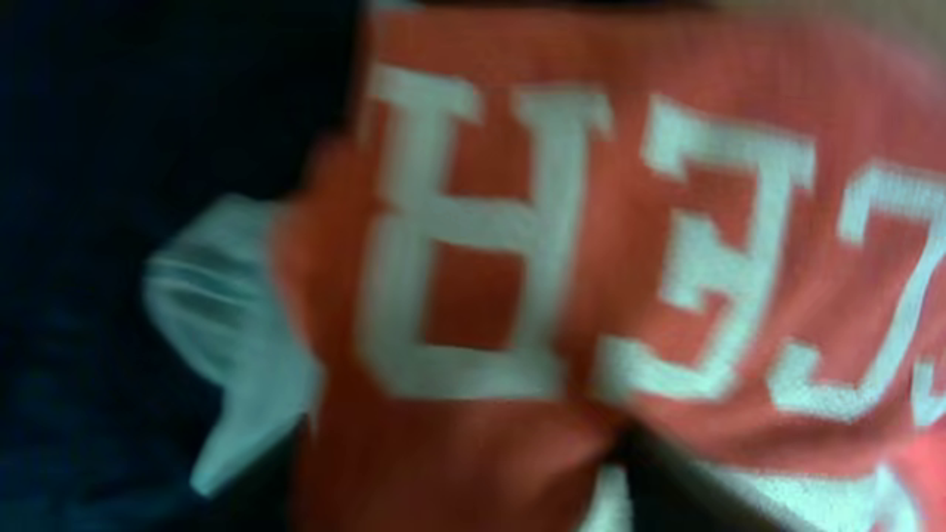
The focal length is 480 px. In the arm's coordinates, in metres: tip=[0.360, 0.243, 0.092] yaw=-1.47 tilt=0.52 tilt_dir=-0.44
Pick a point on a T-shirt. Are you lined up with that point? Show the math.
T-shirt: at (612, 229)
Going straight down, the gripper lands at: (470, 436)
Error right in the image ≈ 0.031 m
Error up in the image ≈ 0.042 m
Image right, in the arm's axes = (cos(yaw), sin(yaw)) = (cos(-1.47), sin(-1.47)) = (0.101, -0.995)
Image up, in the arm's axes = (-sin(yaw), cos(yaw)) = (0.995, 0.101)
Move = error right × image right + error up × image up = 0.031 × (0.101, -0.995) + 0.042 × (0.995, 0.101) = (0.045, -0.027) m
New position = tip + move = (0.360, 0.243) + (0.045, -0.027) = (0.405, 0.216) m
Distance to move = √(0.045² + (-0.027)²) = 0.052 m
Lined up (within 0.02 m)? 0.052 ≥ 0.02, so no
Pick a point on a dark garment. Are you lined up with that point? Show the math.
Dark garment: at (172, 95)
Going straight down, the gripper lands at: (470, 436)
Error right in the image ≈ -0.071 m
Error up in the image ≈ 0.083 m
Image right, in the arm's axes = (cos(yaw), sin(yaw)) = (cos(-1.47), sin(-1.47)) = (0.101, -0.995)
Image up, in the arm's axes = (-sin(yaw), cos(yaw)) = (0.995, 0.101)
Move = error right × image right + error up × image up = -0.071 × (0.101, -0.995) + 0.083 × (0.995, 0.101) = (0.075, 0.079) m
New position = tip + move = (0.360, 0.243) + (0.075, 0.079) = (0.435, 0.322) m
Distance to move = √(0.075² + 0.079²) = 0.109 m
Lined up (within 0.02 m)? 0.109 ≥ 0.02, so no
